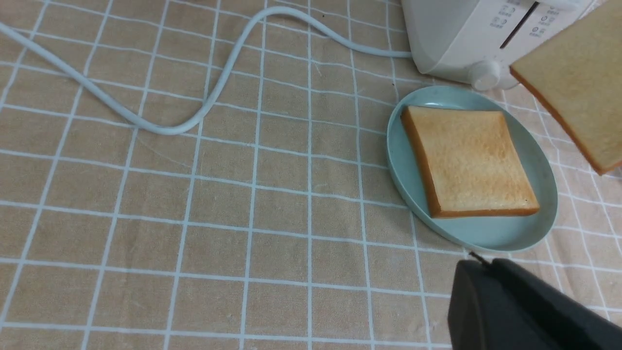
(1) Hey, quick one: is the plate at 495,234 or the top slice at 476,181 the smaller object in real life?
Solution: the top slice
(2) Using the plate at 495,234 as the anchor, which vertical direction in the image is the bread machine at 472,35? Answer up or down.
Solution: up
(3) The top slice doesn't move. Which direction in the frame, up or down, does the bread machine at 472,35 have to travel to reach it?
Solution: down
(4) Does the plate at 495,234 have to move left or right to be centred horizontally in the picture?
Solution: left
